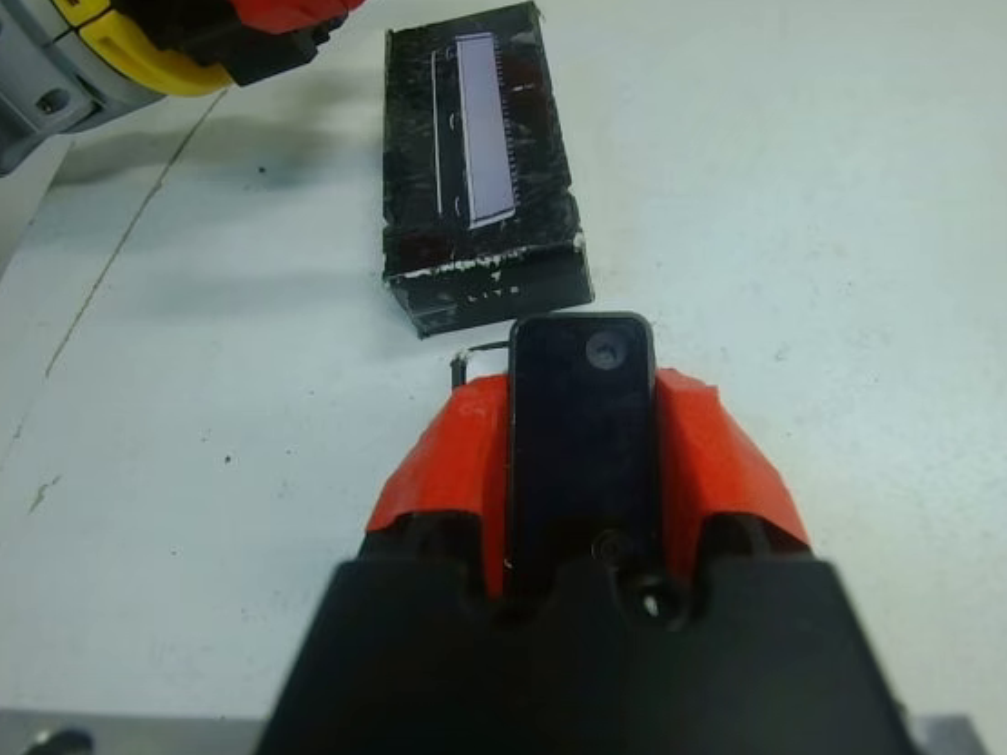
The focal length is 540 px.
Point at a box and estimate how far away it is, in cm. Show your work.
Location: (481, 235)
Opposite edges: (385, 187), (563, 151)
Apparent size = √((563 - 385)² + (187 - 151)²) = 182 px
Physical size ≈ 5.3 cm
Depth = focal length × physical size / apparent size = 540 × 5.3 / 182 = 15.7 cm
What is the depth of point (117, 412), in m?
0.166
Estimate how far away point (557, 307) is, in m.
0.161
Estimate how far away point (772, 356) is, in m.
0.149
